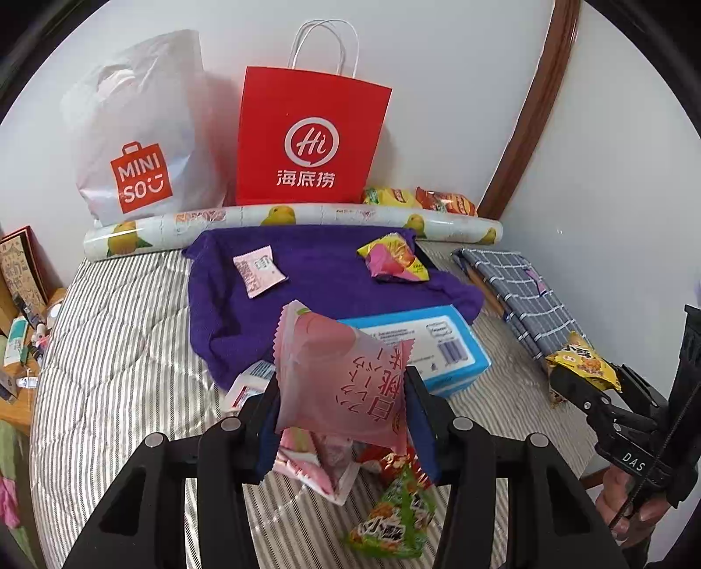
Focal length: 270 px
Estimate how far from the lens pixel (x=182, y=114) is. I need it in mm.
231 millimeters
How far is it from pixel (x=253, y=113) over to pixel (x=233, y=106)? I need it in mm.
106 millimeters
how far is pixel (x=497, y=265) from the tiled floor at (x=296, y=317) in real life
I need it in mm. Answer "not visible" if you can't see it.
not visible
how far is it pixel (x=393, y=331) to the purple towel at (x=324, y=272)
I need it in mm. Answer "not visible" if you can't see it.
166 millimeters
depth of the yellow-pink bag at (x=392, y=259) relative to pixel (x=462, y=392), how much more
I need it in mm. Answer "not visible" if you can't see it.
87 millimeters
